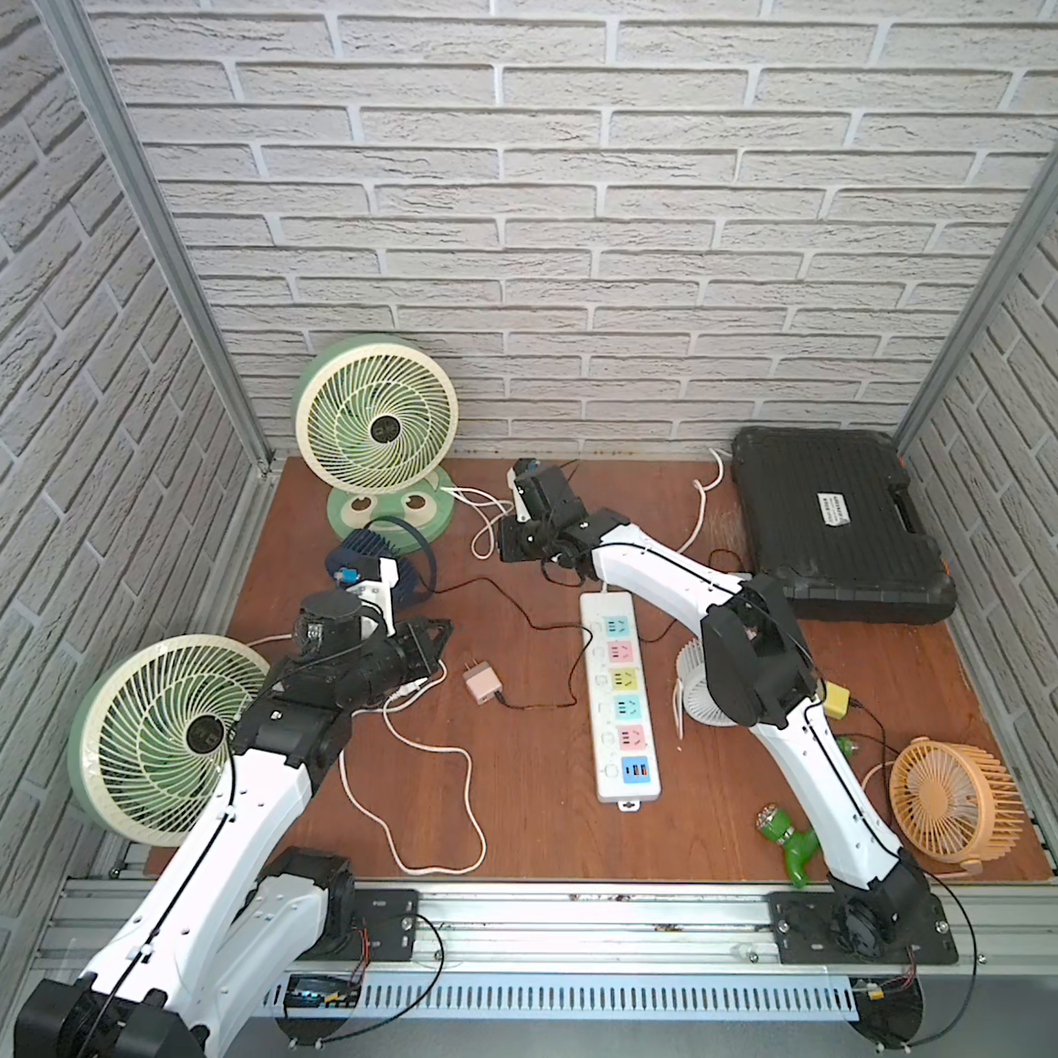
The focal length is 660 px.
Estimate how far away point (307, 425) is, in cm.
89.5
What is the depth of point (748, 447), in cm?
114.8
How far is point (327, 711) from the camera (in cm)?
58.8
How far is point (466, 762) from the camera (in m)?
0.865
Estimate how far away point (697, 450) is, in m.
1.253
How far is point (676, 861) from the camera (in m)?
0.804
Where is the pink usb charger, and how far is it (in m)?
(481, 679), 0.927 m
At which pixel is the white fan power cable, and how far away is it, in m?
(477, 539), 1.107 m
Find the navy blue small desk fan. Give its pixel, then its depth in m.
(360, 551), 0.936 m
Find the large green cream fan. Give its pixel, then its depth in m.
(150, 735), 0.722 m
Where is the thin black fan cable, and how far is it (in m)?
(463, 585), 1.014 m
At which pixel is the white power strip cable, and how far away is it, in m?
(709, 488), 1.182 m
